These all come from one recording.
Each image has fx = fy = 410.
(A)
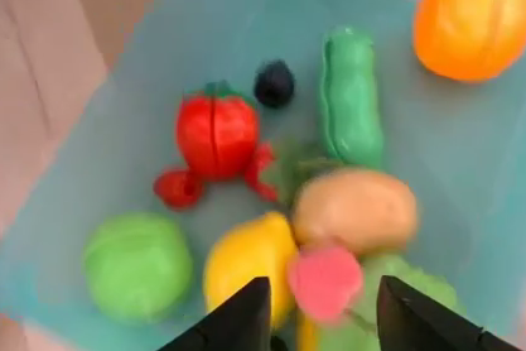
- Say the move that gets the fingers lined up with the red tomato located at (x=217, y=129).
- left: 0.044 m, up: 0.032 m
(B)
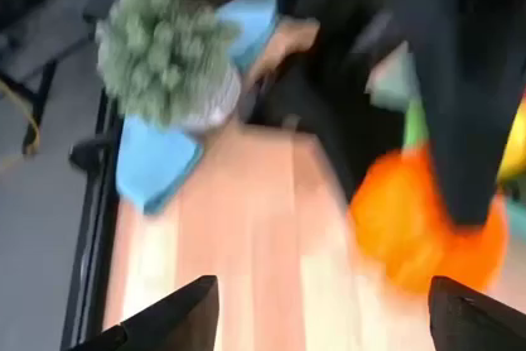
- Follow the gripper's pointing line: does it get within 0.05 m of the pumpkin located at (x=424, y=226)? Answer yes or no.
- yes
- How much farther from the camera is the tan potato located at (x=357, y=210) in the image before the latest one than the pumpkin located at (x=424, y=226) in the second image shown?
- 0.064 m
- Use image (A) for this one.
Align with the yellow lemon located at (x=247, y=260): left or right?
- left
